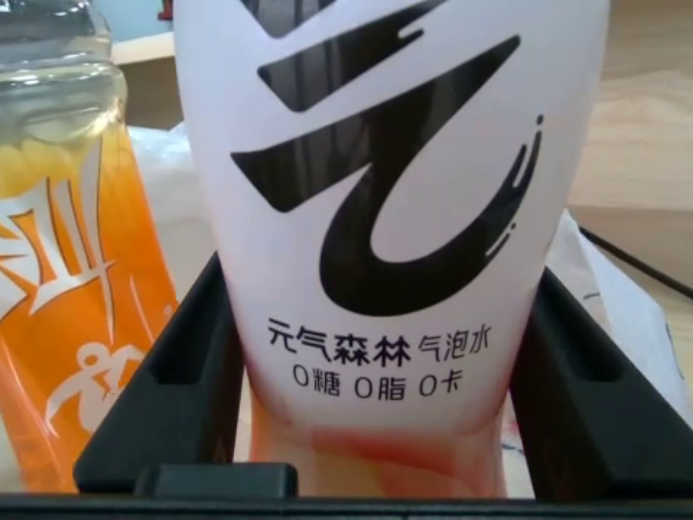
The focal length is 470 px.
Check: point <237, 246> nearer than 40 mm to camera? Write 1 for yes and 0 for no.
0
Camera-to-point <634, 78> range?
Roughly 341 mm from the viewpoint.
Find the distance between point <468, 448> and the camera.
Looks like 94 mm.
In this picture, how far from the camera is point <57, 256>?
I'd say 130 mm.
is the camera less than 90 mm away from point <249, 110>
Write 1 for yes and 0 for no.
1
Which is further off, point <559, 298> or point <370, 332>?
Farther: point <559, 298>
